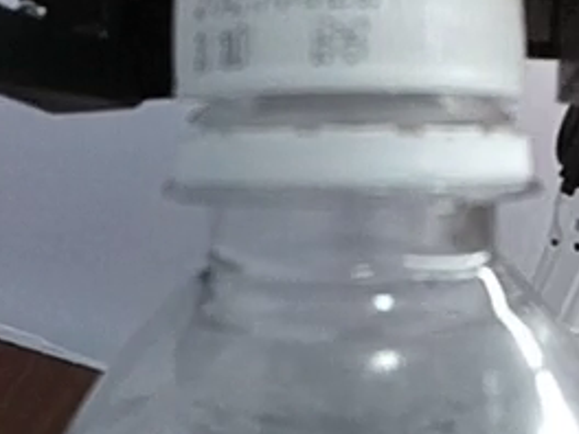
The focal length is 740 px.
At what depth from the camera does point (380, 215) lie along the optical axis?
56 millimetres

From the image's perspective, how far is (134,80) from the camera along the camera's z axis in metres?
0.13

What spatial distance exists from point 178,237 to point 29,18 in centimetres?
64.5

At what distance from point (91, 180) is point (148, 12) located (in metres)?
0.61

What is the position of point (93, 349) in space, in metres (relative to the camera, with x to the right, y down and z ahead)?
(-0.214, 0.140, 0.771)

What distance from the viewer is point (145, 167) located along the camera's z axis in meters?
0.72

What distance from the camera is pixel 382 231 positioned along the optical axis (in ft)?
0.19

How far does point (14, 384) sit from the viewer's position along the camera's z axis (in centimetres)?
64.8

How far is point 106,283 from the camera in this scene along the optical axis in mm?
751

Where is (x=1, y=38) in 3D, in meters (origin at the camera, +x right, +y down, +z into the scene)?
(-0.037, -0.024, 0.089)

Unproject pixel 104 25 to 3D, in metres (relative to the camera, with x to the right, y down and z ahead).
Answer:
(-0.031, -0.033, 0.121)

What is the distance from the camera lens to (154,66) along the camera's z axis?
0.14 metres

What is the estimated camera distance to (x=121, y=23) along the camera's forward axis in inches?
5.05

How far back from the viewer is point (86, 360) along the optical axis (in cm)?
75.1

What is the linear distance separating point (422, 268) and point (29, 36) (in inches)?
2.66
